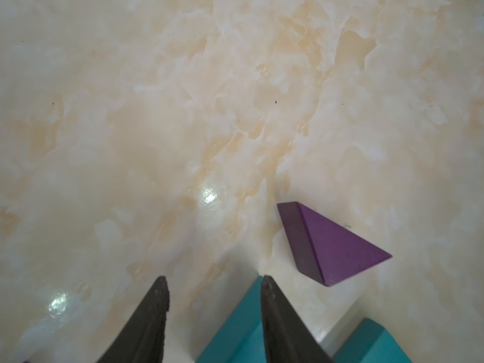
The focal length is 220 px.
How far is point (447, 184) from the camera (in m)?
0.160
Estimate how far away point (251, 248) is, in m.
0.137
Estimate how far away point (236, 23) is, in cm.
16.6
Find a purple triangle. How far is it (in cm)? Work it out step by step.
Pixel: (331, 252)
Edge pixels: (308, 276), (337, 224)
Size in the image = sqrt((337 - 308)^2 + (276 - 224)^2) = 60 px
True size: about 3.1 cm
Depth = focal length * true size / size in the image = 220 * 3.1 / 60 = 11.4 cm
